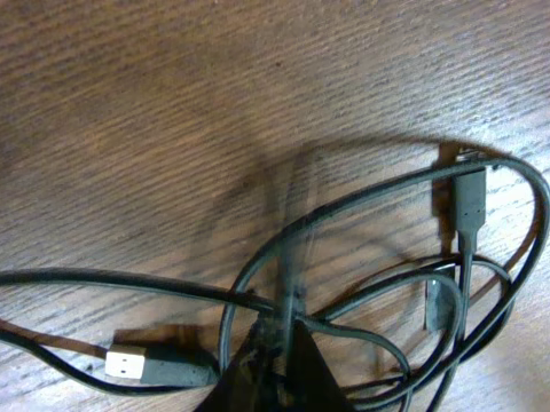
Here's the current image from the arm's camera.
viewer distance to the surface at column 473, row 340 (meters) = 0.171
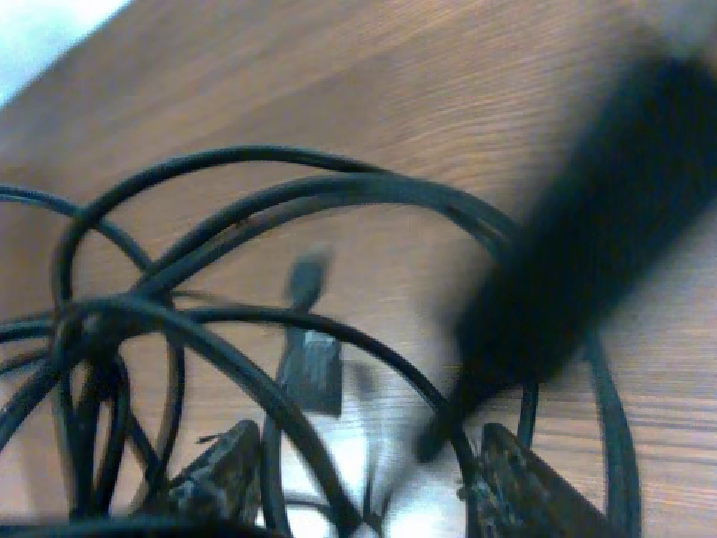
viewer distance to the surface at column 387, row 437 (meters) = 0.363
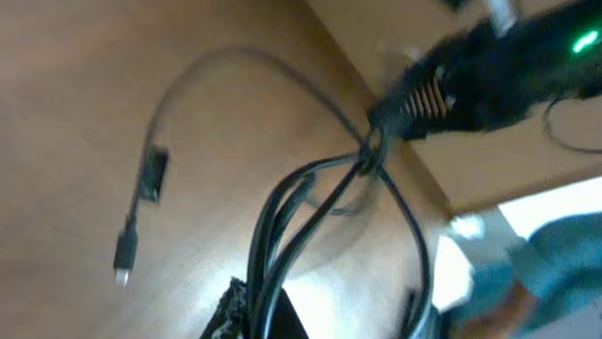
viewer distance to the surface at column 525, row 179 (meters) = 0.958
